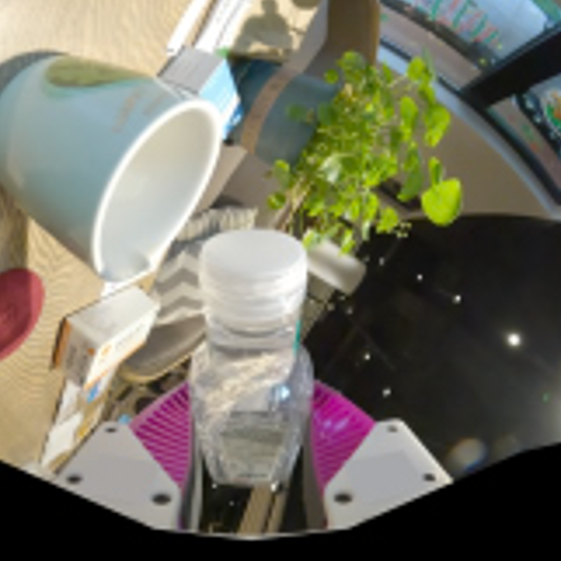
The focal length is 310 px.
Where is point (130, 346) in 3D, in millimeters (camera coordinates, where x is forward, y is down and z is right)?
(359, 90, -194)

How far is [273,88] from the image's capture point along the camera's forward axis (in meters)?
0.289

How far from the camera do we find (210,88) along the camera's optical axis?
0.642ft

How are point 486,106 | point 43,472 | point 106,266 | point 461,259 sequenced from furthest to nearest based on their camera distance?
point 461,259 → point 486,106 → point 43,472 → point 106,266

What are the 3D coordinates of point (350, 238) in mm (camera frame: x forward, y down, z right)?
(357, -49, 84)

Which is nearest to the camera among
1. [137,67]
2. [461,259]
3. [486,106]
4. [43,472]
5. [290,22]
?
[137,67]

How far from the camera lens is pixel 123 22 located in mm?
109

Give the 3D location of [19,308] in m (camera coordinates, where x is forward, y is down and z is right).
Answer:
(0.165, 0.025, -0.195)

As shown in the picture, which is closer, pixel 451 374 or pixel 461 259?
pixel 451 374

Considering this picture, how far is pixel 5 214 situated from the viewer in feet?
0.390

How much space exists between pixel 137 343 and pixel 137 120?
37.3 cm

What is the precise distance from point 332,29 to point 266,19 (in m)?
1.132

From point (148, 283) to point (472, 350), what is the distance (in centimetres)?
327.3

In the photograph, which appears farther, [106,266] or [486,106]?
[486,106]

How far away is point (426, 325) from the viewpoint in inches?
138.04

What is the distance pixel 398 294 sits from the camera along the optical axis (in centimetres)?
427.7

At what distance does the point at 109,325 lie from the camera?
0.959 feet

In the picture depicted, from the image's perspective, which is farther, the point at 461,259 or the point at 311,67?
the point at 461,259

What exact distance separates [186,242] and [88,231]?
1071 mm

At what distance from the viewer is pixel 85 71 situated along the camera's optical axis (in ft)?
0.257

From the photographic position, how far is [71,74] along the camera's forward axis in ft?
0.249

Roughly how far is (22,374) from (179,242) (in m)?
0.915

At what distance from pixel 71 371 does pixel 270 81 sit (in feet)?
1.284
